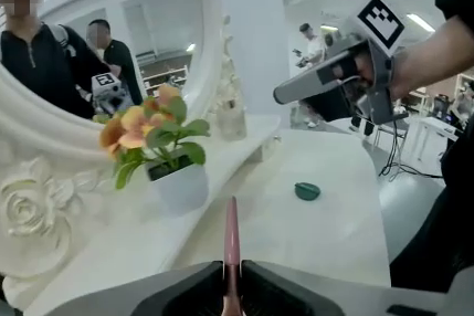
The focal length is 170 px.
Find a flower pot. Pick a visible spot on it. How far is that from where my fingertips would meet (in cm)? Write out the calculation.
Where the fingertips would meet: pixel (241, 258), depth ~ 11.0 cm
Flower pot: pixel (181, 191), depth ~ 19.5 cm
Forward = object depth - fingertip depth = 19.5 - 11.0 = 8.5 cm
Right of the fingertips ~ -6.6 cm
Down from the fingertips ~ -4.2 cm
Straight-line distance = sqrt(forward**2 + right**2 + down**2) = sqrt(8.5**2 + (-6.6)**2 + (-4.2)**2) = 11.6 cm
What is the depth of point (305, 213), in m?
0.303
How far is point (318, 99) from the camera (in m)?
0.205
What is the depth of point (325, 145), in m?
0.511
